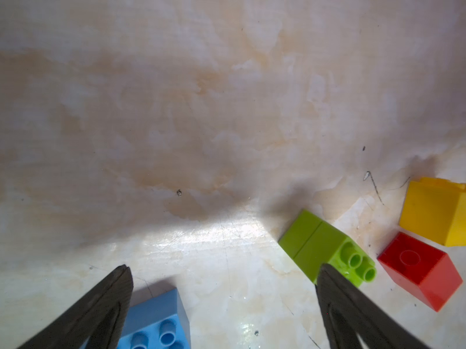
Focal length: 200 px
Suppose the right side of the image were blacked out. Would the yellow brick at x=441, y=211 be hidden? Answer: yes
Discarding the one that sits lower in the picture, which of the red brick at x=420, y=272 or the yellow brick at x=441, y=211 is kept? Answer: the yellow brick
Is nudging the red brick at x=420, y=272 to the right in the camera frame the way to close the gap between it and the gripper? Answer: no
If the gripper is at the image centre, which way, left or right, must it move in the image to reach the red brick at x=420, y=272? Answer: right
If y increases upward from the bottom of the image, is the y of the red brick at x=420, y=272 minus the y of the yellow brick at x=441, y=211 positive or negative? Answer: negative
